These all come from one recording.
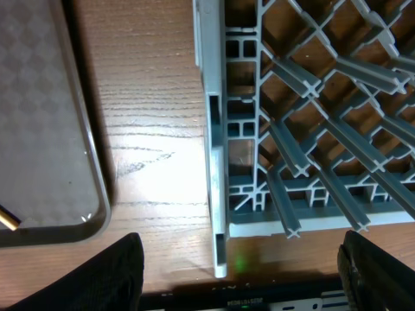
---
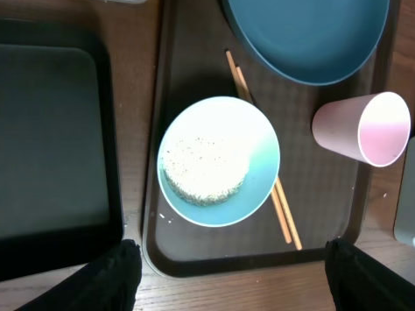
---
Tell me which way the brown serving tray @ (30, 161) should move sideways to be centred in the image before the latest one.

Right

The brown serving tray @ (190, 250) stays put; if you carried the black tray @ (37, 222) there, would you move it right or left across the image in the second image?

Right

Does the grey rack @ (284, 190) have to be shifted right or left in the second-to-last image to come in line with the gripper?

Left

